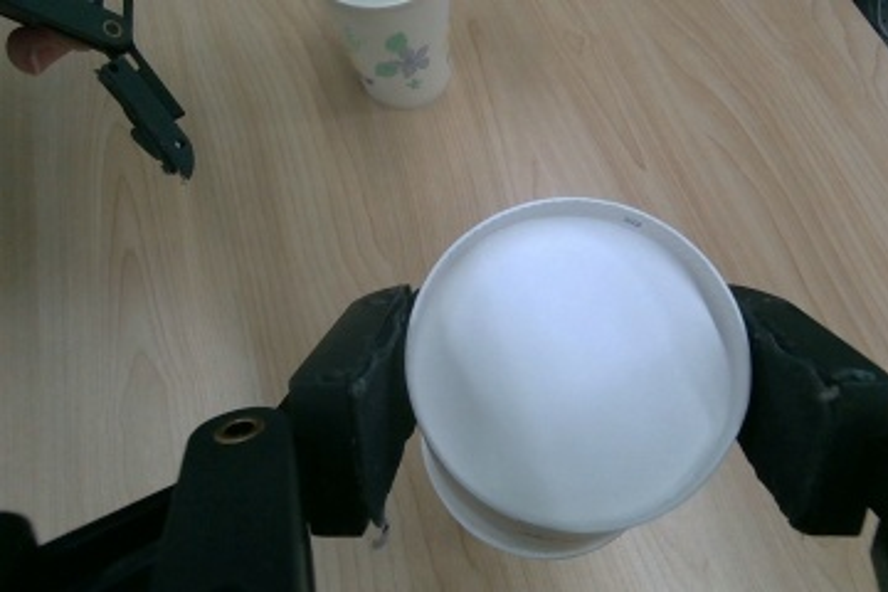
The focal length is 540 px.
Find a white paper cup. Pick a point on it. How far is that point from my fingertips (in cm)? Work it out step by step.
Where the fingertips would meet: at (564, 326), depth ≈ 11.2 cm
White paper cup: at (578, 368), depth ≈ 8.4 cm
Forward = object depth - fingertip depth = 8.4 - 11.2 = -2.8 cm
Right of the fingertips ≈ 0.0 cm
Down from the fingertips ≈ 0.5 cm
Straight-line distance = sqrt(forward^2 + right^2 + down^2) = sqrt((-2.8)^2 + 0.0^2 + 0.5^2) = 2.8 cm
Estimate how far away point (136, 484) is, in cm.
24.2
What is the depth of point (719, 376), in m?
0.083
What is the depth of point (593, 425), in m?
0.081
